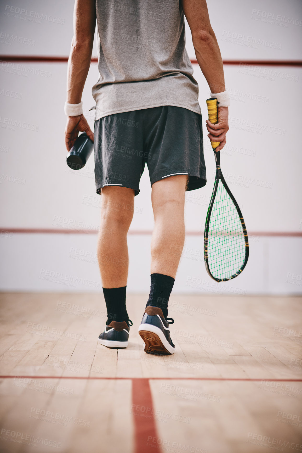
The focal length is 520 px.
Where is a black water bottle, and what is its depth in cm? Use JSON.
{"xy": [79, 152], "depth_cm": 201.1}
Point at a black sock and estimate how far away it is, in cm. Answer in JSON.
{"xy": [160, 291], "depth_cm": 170.7}
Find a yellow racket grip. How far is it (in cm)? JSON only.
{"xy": [212, 115], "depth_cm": 189.5}
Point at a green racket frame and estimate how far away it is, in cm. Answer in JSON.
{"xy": [222, 179], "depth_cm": 199.0}
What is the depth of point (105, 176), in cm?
181.1
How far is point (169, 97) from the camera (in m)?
1.777
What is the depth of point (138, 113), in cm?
180.3
